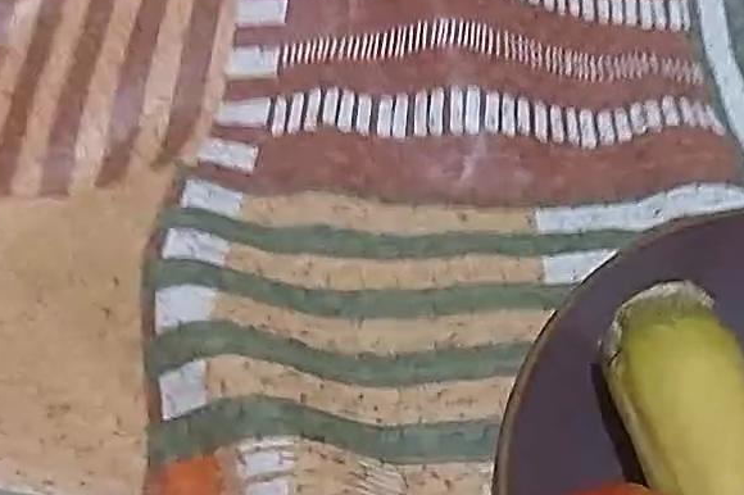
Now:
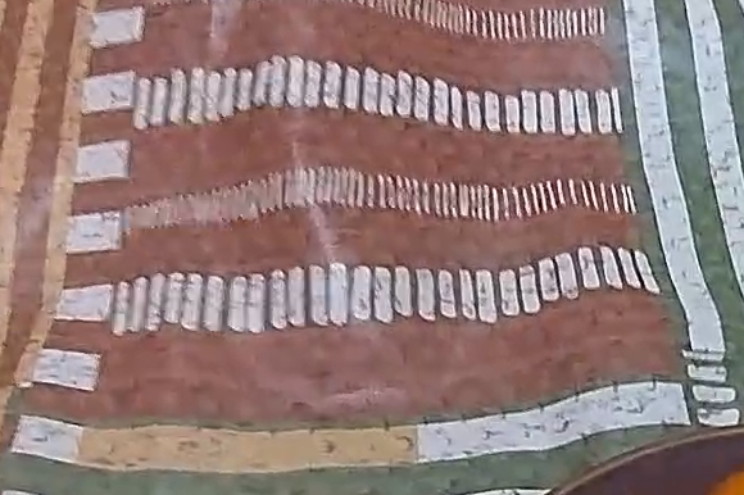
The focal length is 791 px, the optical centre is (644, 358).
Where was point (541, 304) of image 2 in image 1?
[632, 135]
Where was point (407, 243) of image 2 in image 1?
[526, 84]
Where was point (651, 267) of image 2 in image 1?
[717, 117]
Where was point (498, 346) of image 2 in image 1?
[599, 162]
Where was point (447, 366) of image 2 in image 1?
[558, 171]
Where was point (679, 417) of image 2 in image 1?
out of view
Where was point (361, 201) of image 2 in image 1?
[490, 50]
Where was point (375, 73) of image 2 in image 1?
out of view
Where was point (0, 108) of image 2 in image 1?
out of view
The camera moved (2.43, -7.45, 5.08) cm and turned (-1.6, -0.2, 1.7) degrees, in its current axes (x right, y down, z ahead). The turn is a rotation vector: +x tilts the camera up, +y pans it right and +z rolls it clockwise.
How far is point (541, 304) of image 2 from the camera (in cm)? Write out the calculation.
Match in image 1: (632, 135)
Lens distortion: small
Without the rotation = (632, 135) rotated by (1.6, 0.2, -1.7) degrees = (628, 111)
Shift in y = 111 - 304 = -193 px
Pixels from centre = 111 - 358 = -247 px
Depth = (focal length · move down - pixels from centre · move ahead) / shift = (791 · (-7.45) - (-247) · 5.08) / (-193) = (-5892.95 - (-1254.76)) / (-193) = -4638.19 / (-193) = 24.0 cm
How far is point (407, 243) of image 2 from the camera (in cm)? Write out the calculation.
Match in image 1: (526, 84)
Lens distortion: too large to triangulate
Estimated depth ≈ 22.6 cm
